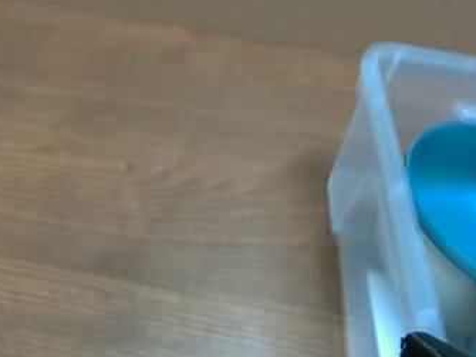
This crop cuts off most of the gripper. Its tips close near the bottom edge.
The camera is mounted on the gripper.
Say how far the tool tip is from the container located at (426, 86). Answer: ~0.367 m.
